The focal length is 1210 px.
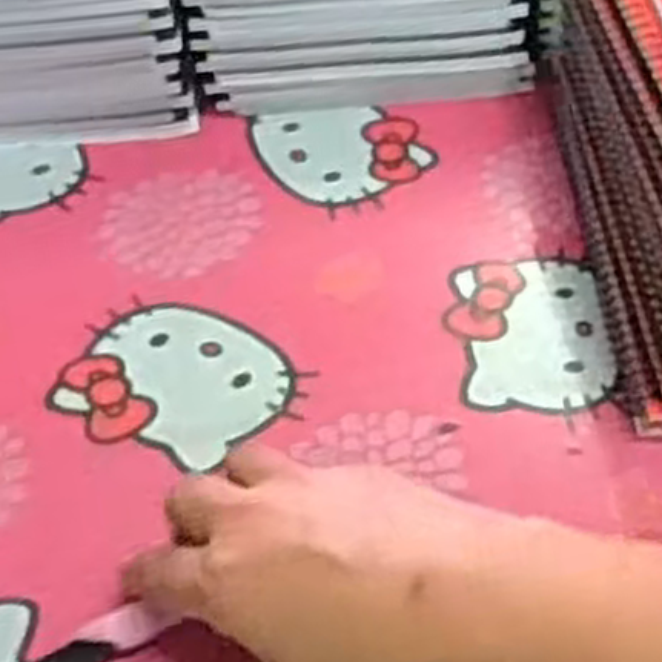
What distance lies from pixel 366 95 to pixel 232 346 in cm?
15.7

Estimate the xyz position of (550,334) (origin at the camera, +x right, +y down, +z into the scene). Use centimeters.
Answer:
(9.2, 0.1, 50.0)

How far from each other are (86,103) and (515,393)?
0.245 metres

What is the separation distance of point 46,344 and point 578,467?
0.220 meters

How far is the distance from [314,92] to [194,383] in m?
0.169

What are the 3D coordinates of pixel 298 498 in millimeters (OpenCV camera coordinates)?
(-9, 50, 377)

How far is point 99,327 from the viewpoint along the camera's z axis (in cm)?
51.8

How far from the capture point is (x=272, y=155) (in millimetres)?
571

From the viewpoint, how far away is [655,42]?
451 mm

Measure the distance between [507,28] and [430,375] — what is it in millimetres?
181

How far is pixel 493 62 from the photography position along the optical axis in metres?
0.574

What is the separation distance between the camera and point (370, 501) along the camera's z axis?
0.371m

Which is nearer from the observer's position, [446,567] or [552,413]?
[446,567]

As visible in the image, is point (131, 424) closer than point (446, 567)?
No

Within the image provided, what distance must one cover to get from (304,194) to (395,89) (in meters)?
0.076

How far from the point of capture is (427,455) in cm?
47.1

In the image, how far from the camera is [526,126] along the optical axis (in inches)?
22.52

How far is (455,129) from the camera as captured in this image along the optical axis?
22.69 inches

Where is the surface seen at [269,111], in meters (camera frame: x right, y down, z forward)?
(-0.029, -0.107, 0.587)

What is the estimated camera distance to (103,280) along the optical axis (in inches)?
20.91
